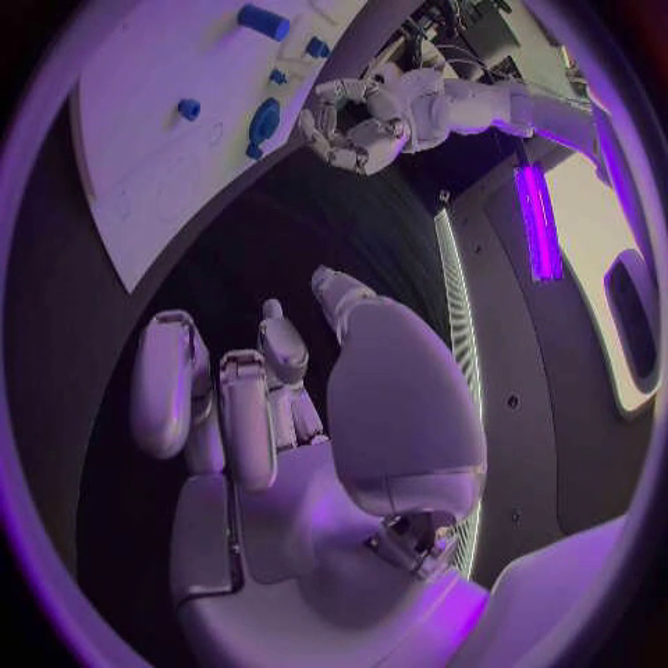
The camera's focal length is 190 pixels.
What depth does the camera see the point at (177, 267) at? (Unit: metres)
Roughly 0.223 m.
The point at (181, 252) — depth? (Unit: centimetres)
22.7 cm or so.
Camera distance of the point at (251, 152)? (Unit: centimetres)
Depth: 22.0 cm.
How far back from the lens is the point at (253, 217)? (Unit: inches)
Somewhere near 13.3 in.
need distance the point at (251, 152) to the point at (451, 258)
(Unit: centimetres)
Looks like 270.9 cm.
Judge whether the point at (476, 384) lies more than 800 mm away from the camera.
Yes.
